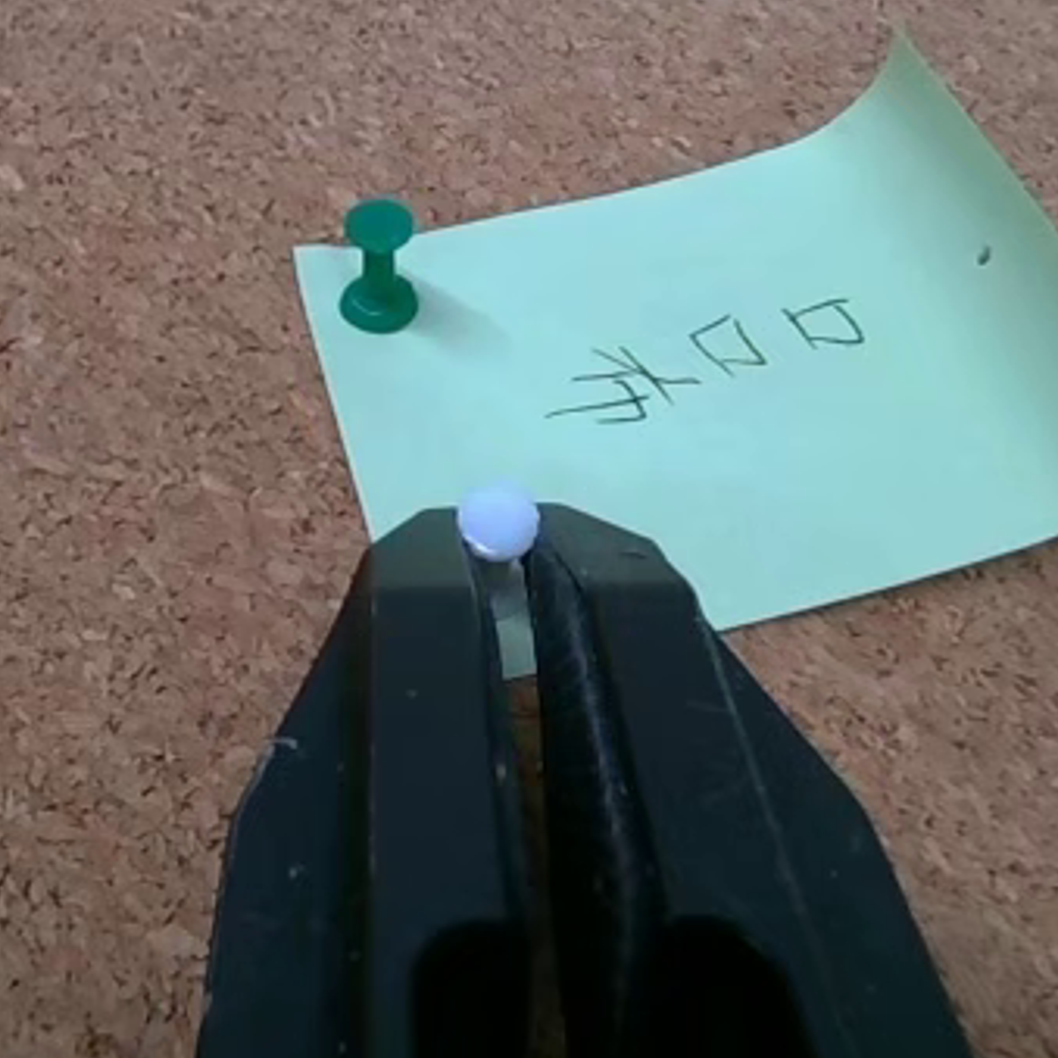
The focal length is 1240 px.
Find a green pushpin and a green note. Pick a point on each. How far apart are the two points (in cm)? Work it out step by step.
Green pushpin: at (382, 269), depth ≈ 11.5 cm
Green note: at (766, 394), depth ≈ 11.7 cm
Gap across the image ≈ 3.8 cm
Depth gap = 11.7 - 11.5 = 0.2 cm
Total distance = √(gap across the image² + depth gap²) = √(3.8² + 0.2²) = 3.8 cm
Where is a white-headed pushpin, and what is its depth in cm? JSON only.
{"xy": [494, 519], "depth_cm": 9.4}
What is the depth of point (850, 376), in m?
0.119
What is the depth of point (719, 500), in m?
0.110
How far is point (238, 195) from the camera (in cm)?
13.0
